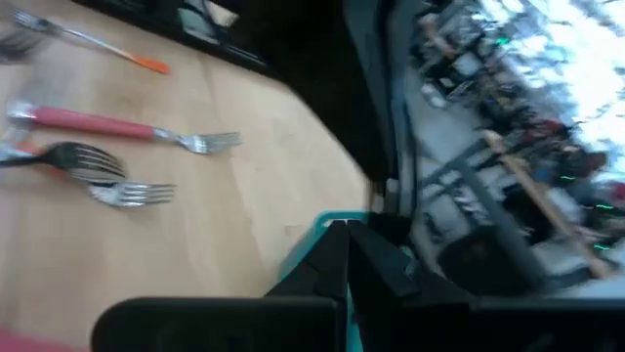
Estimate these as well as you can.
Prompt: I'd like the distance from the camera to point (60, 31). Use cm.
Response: about 32.6 centimeters

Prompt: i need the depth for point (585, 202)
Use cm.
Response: about 231.3 centimeters

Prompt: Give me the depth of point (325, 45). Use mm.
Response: about 111 millimeters

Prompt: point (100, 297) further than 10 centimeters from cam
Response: yes

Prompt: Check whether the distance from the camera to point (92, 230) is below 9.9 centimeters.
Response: no

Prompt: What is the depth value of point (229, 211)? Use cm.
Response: about 33.3 centimeters

